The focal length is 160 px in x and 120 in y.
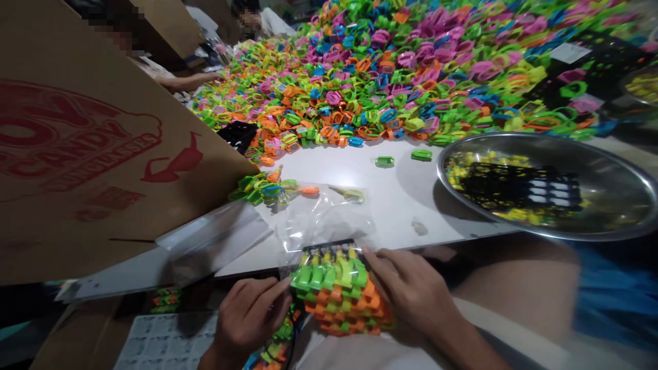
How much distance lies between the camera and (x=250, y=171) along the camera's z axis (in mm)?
547

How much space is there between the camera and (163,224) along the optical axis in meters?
0.48

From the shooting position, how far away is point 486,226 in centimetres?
38.4

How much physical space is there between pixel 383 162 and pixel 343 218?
28.6 cm

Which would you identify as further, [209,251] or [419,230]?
[209,251]

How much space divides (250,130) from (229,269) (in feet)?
1.88

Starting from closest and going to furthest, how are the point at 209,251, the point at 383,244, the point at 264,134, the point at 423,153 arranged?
the point at 383,244 → the point at 209,251 → the point at 423,153 → the point at 264,134

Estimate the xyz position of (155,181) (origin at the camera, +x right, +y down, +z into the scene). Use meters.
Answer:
(-0.405, -0.015, 0.388)

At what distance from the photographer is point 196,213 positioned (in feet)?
1.71

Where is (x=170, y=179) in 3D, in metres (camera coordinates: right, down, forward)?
(-0.385, -0.020, 0.405)

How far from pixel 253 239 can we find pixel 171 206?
265 mm

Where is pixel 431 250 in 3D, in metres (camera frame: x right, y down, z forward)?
(0.445, 0.354, 0.667)

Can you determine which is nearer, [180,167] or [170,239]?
[180,167]

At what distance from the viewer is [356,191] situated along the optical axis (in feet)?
1.51

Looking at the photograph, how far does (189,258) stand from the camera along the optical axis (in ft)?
1.48

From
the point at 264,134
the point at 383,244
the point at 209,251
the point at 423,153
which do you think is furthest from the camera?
the point at 264,134

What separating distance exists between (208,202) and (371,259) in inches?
20.71

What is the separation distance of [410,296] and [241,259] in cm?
40.4

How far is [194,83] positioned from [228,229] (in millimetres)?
1471

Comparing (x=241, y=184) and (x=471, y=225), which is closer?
(x=471, y=225)

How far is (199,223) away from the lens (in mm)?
511

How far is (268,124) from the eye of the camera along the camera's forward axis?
2.097 feet

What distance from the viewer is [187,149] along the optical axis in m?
0.38
